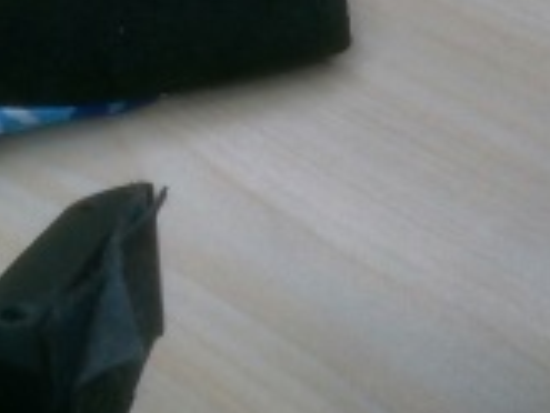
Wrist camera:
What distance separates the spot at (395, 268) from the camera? around 13.8 centimeters
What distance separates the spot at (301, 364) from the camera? around 13.3 centimeters
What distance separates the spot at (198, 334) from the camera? around 13.9 centimeters
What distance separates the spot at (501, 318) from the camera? around 13.0 centimeters
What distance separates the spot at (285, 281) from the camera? around 14.1 centimeters
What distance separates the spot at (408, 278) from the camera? around 13.7 centimeters
